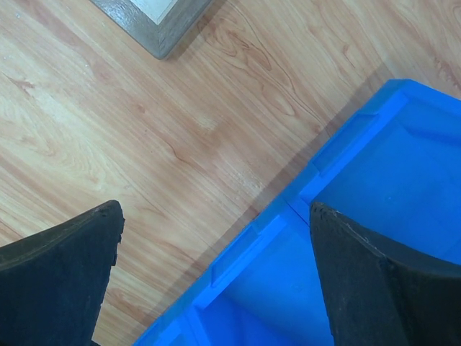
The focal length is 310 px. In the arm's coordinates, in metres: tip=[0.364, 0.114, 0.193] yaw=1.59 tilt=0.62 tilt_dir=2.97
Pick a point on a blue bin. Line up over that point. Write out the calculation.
Blue bin: pixel (421, 169)
Where the gripper would land: (198, 143)
Gap right in the picture ≈ 0.247 m
Gap up in the picture ≈ -0.035 m
Picture right, in the arm's axes = (cos(yaw), sin(yaw)) = (cos(1.59), sin(1.59)) = (-0.019, 1.000)
Picture up, in the arm's axes = (-sin(yaw), cos(yaw)) = (-1.000, -0.019)
Move = gap right × picture right + gap up × picture up = 0.247 × (-0.019, 1.000) + (-0.035) × (-1.000, -0.019) = (0.030, 0.248) m
Goal = tip + move = (0.364, 0.114) + (0.030, 0.248) = (0.394, 0.362) m
Distance to move = √(0.030² + 0.248²) = 0.250 m
Lined up before the move (within 0.02 m)? 0.250 ≥ 0.02, so no
